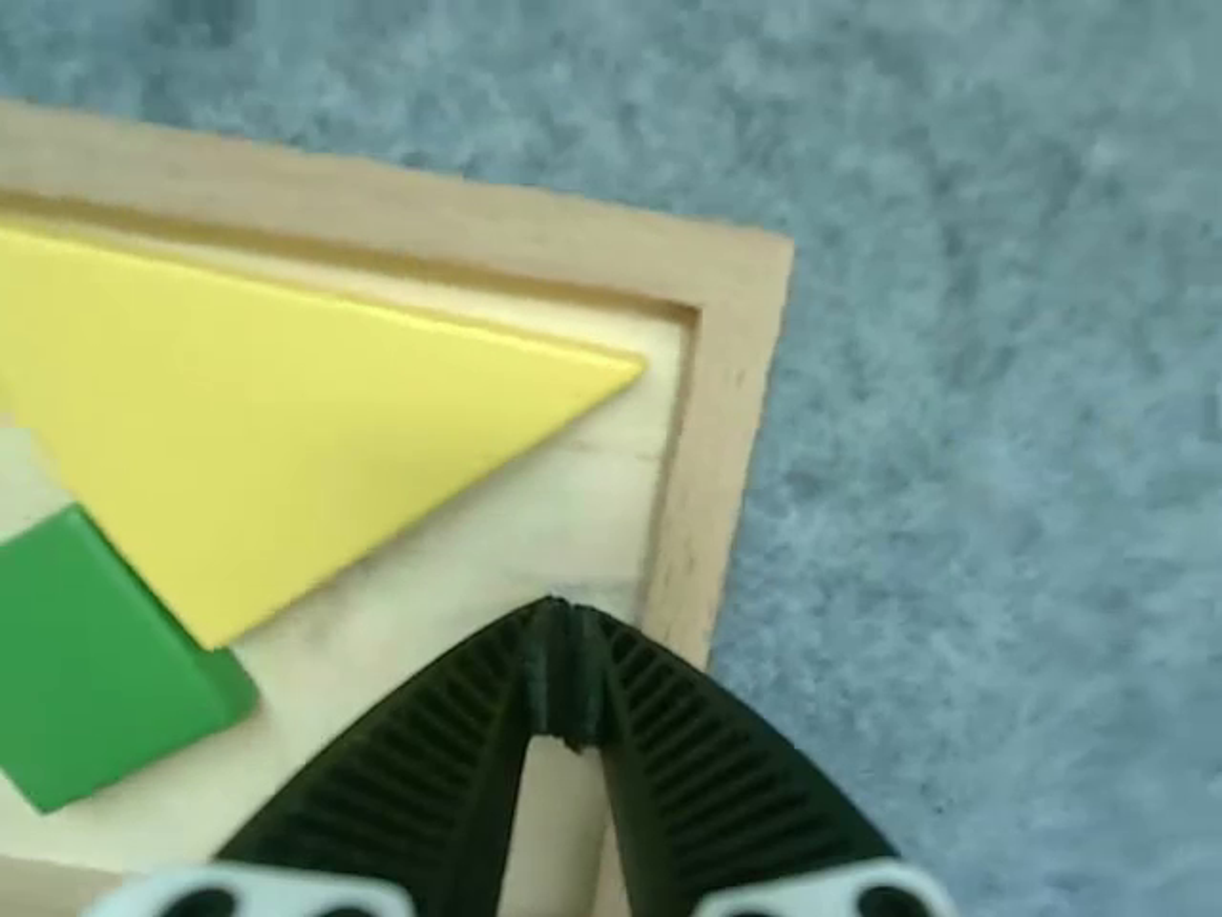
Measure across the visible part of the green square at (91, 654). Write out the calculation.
Real size: about 3.2 cm
Endpoints: (29, 530), (145, 762)
Size in the image = sqrt((145 - 29)^2 + (762 - 530)^2) = 259 px
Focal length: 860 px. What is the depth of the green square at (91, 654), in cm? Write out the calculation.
Distance = focal length * real size / size in the image = 860 * 3.2 / 259 = 10.6 cm
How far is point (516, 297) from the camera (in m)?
0.103
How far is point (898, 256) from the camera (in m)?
0.103
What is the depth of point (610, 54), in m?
0.097
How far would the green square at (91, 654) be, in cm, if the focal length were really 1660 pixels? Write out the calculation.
Distance = focal length * real size / size in the image = 1660 * 3.2 / 259 = 20.5 cm
